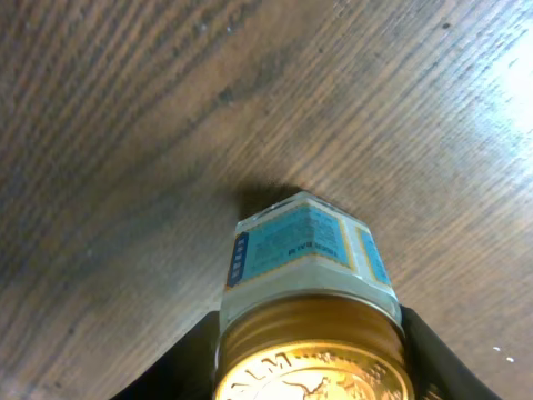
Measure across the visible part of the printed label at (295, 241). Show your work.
Actual size ≈ 2.8 cm
Opposite edges: (233, 252), (341, 234)
Size in pixels = √((341 − 233)² + (252 − 234)²) = 109 px
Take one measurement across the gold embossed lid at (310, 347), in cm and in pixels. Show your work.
Actual size ≈ 3.7 cm
Opposite edges: (220, 347), (402, 347)
Size in pixels = 402 − 220 = 182 px
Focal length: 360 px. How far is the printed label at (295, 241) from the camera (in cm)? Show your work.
Distance = focal length × actual size ÷ size in pixels = 360 × 2.8 ÷ 109 = 9.2 cm
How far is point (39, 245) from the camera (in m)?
0.11
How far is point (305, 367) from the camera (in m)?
0.07
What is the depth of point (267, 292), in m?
0.08
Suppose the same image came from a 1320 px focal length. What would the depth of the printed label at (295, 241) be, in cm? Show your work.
Distance = focal length × actual size ÷ size in pixels = 1320 × 2.8 ÷ 109 = 33.9 cm
